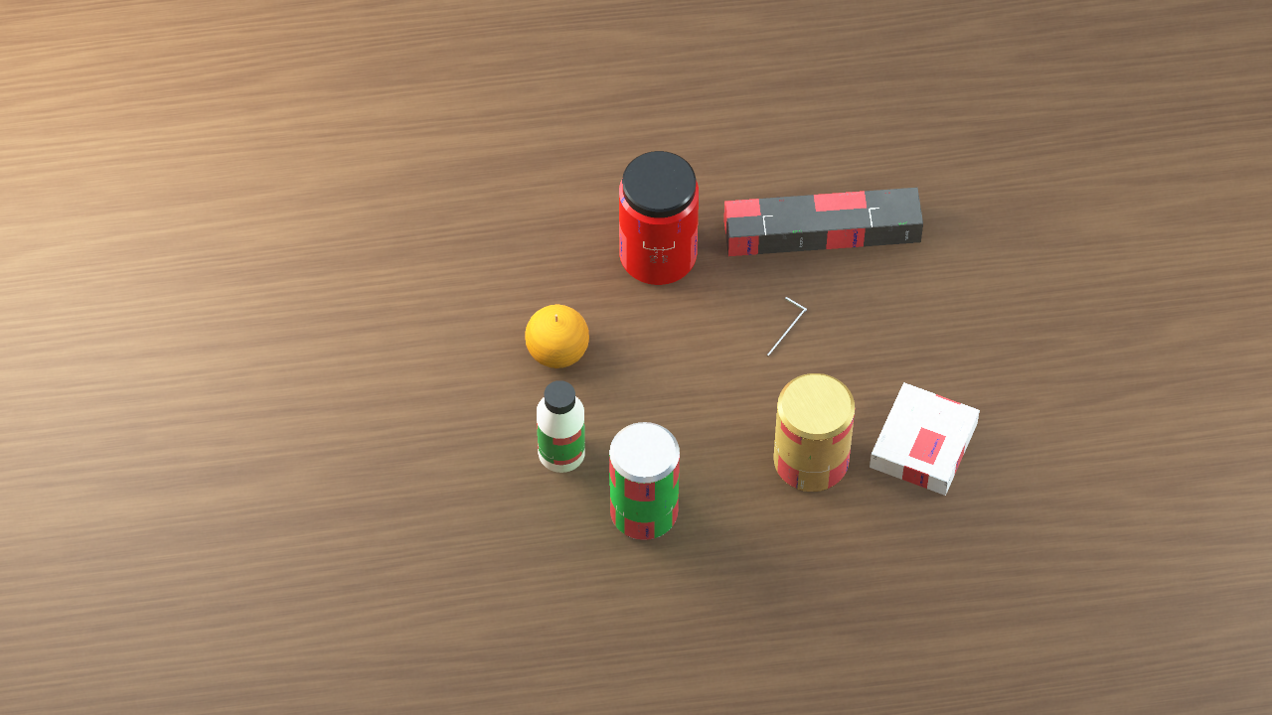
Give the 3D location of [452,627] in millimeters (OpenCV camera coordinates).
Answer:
(-175, 258, 3265)

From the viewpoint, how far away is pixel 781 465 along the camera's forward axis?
10.910 ft

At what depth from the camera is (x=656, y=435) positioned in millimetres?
3234

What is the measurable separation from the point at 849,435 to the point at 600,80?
1.777 feet

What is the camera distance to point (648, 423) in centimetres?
324.2

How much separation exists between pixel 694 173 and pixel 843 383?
0.27 meters

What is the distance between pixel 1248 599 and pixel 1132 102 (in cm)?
58.9

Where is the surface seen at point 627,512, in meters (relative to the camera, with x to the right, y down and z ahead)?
(-0.008, 0.149, 3.271)

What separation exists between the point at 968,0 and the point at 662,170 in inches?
18.71

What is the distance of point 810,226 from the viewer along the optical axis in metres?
3.46

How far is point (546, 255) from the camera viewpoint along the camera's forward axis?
3484 millimetres

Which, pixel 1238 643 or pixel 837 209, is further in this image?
pixel 837 209

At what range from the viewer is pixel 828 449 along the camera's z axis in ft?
10.73

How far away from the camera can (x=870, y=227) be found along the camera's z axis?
3461 millimetres

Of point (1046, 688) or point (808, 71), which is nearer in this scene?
point (1046, 688)

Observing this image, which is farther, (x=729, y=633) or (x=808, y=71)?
(x=808, y=71)

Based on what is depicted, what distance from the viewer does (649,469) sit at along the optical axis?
10.548 feet
